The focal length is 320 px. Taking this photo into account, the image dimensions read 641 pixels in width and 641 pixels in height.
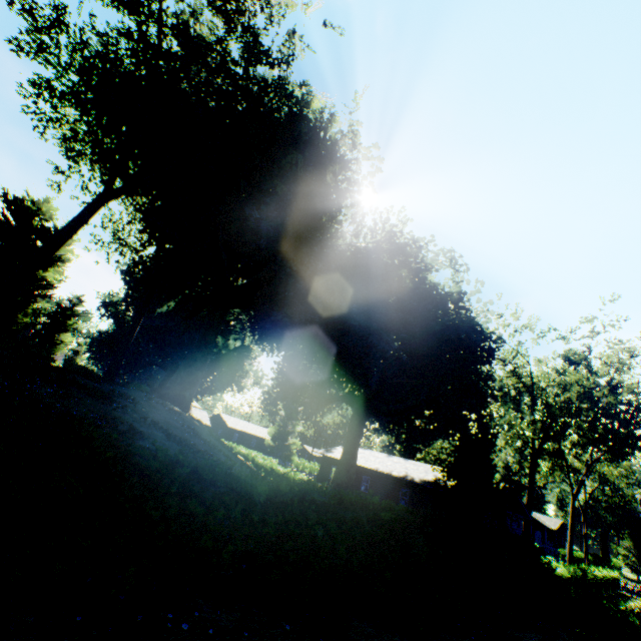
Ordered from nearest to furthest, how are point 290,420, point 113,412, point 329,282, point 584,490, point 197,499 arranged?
point 197,499
point 113,412
point 329,282
point 584,490
point 290,420

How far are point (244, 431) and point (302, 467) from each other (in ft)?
57.3

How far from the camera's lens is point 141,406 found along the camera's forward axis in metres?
14.8

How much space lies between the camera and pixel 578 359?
31.7 m

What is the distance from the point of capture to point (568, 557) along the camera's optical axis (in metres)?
34.0

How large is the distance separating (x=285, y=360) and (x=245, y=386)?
28.5 metres

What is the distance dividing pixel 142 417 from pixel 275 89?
15.4 m

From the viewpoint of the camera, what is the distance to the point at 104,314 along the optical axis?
54656 mm

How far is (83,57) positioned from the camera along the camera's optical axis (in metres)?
13.2

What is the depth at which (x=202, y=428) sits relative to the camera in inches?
826

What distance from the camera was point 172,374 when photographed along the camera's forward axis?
52.2m

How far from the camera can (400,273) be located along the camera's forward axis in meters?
24.8

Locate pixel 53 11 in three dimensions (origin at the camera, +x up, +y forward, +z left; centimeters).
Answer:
(1200, 1245, 1036)

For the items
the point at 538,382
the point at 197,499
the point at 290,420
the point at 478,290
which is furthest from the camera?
the point at 290,420

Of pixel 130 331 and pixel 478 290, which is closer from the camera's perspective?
pixel 130 331

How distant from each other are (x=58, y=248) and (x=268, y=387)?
1135 inches

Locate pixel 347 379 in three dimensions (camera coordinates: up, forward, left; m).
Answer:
(-5.54, 30.31, -2.51)

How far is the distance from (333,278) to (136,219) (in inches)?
899

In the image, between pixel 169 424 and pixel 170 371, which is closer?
pixel 169 424

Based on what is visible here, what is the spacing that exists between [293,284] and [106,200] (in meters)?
16.4

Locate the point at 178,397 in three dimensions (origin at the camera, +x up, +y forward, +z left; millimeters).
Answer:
(-5853, 24484, 10827)

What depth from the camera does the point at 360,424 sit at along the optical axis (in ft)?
106

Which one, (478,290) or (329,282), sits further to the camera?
(478,290)
